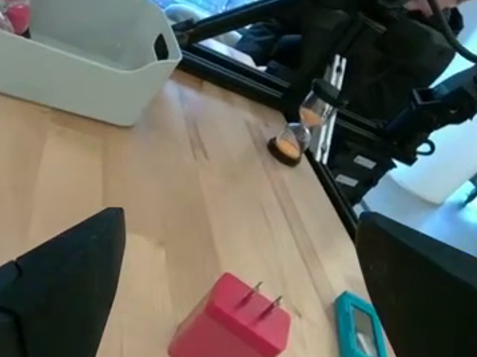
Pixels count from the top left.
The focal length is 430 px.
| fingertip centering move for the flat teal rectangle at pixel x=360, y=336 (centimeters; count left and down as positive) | [-11.3, 19.0] |
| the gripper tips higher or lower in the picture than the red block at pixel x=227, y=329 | higher |
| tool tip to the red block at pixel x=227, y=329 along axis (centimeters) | 8.5 |
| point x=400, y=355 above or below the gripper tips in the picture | below |
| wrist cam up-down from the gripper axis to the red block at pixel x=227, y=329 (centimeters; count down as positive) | 10.9 |
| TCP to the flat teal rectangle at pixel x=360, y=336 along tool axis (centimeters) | 16.6 |
